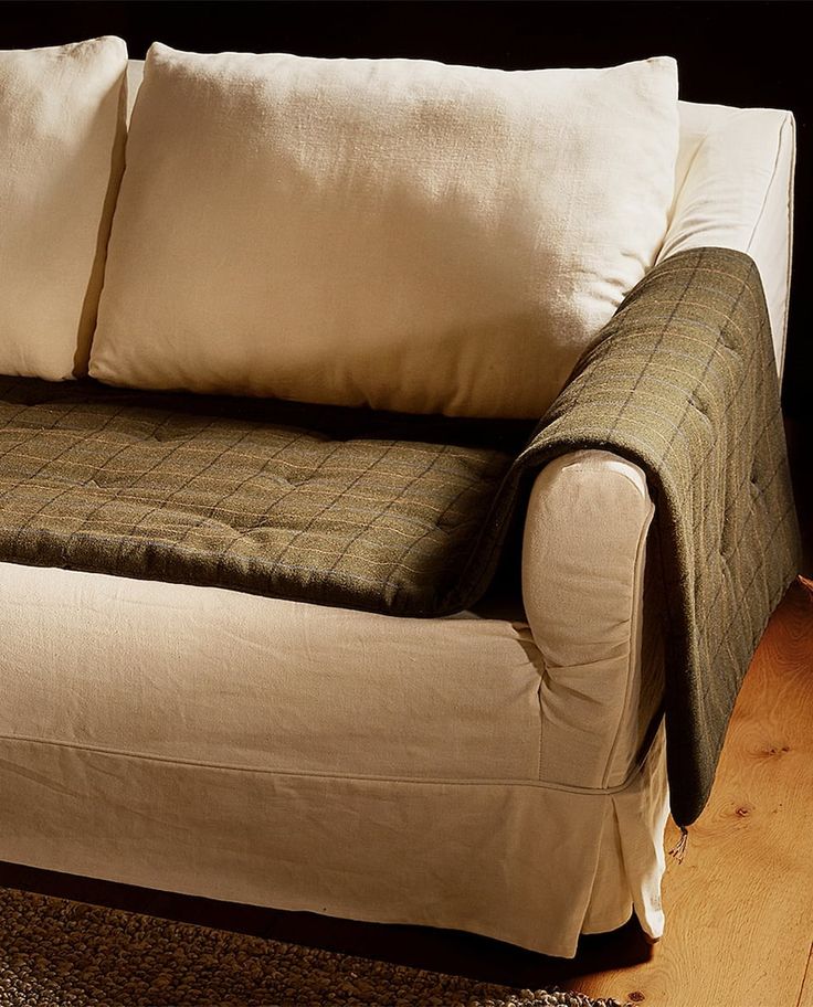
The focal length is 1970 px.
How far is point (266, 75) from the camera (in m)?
2.509
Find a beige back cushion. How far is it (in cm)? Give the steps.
Location: (382, 225)
Opposite edges: (108, 256), (669, 199)
Span in pixels = sqrt((669 - 108)^2 + (256 - 199)^2) = 564 px
Physical span: about 70.0 cm
Depth = focal length * physical span / span in pixels = 1970 * 70.0 / 564 = 244.5 cm
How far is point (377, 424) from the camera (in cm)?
249.1
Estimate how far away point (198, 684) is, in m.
2.066
